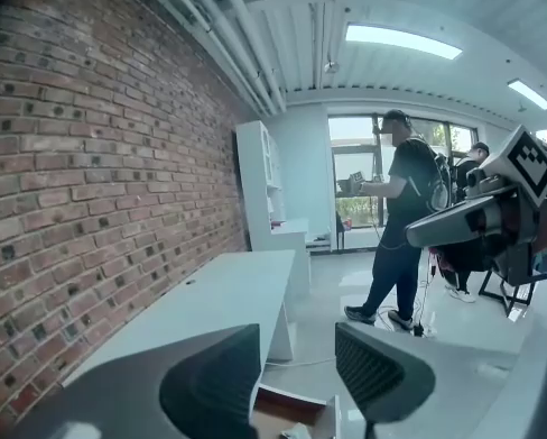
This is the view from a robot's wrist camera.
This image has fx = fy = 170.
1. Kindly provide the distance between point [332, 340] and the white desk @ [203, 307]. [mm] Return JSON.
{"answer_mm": 1024}
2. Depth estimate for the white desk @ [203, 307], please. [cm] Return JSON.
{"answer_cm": 61.0}
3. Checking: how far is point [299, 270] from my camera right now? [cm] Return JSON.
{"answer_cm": 169.5}
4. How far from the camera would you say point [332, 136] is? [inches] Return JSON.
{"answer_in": 110.6}
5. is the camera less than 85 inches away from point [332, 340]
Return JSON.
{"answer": true}
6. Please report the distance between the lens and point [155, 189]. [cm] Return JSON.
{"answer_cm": 77.6}
